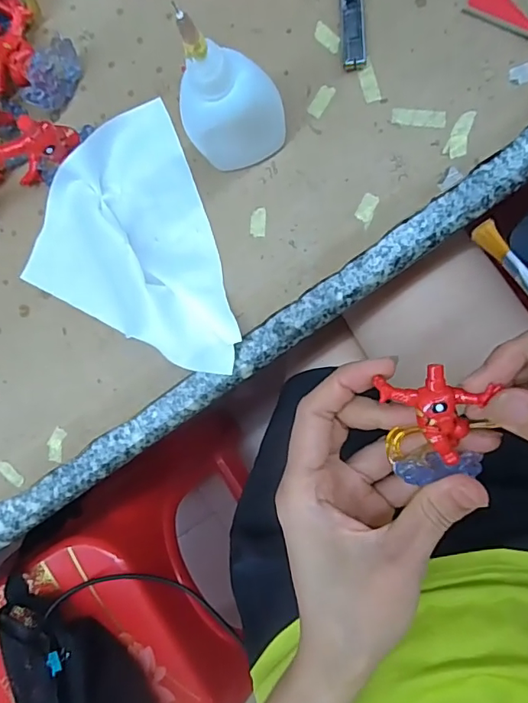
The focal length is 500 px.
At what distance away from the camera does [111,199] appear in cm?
27.2

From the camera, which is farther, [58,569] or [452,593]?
[58,569]

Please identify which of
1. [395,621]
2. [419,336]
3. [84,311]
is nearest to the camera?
[395,621]

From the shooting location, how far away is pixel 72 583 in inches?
22.02

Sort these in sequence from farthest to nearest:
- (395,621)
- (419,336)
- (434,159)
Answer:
(419,336) > (434,159) > (395,621)

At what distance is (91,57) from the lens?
28.2 cm

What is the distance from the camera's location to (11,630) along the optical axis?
511 millimetres

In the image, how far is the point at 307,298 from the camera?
0.887 ft

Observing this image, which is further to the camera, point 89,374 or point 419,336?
point 419,336

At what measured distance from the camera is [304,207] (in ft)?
0.854

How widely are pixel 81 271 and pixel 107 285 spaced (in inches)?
0.70

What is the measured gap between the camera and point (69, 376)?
0.286 metres

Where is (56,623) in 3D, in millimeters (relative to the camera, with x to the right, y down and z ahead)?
(-219, 288, 524)

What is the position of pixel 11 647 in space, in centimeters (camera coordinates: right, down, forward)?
(-26.5, 31.1, 51.9)

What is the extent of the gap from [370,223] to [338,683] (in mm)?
212

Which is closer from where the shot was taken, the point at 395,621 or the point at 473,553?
the point at 395,621

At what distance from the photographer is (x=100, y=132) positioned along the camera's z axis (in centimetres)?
26.7

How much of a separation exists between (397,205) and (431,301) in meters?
0.124

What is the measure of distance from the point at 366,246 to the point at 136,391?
0.146 m

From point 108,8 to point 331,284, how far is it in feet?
0.635

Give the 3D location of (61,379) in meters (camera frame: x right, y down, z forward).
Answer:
(-0.116, 0.016, 0.287)

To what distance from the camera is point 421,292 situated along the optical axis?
0.360 m
